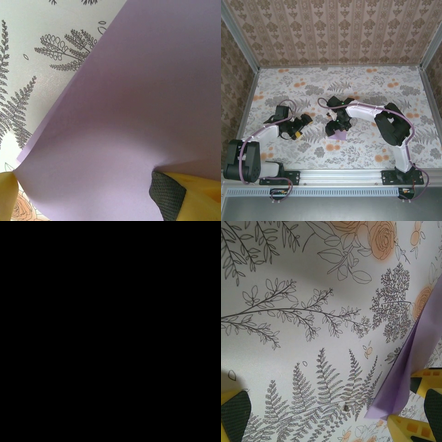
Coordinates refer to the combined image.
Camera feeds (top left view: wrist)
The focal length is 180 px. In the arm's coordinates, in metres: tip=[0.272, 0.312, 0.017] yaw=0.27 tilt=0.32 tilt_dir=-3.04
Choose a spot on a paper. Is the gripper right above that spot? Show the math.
Paper: pixel (136, 106)
Spot straight below the gripper: (91, 173)
Offset right in the image ≈ 0.019 m
Offset up in the image ≈ 0.040 m
Image right, in the arm's axes = (cos(yaw), sin(yaw)) = (cos(0.27), sin(0.27)) = (0.964, 0.267)
Image up, in the arm's axes = (-sin(yaw), cos(yaw)) = (-0.267, 0.964)
Move = offset right · image right + offset up · image up = 0.019 · (0.964, 0.267) + 0.040 · (-0.267, 0.964) = (0.008, 0.044) m
Goal = tip + move = (0.272, 0.312) + (0.008, 0.044) = (0.280, 0.356) m
Length of the move = √(0.008² + 0.044²) = 0.045 m
Lined up (within 0.02 m)? 0.045 ≥ 0.02, so no
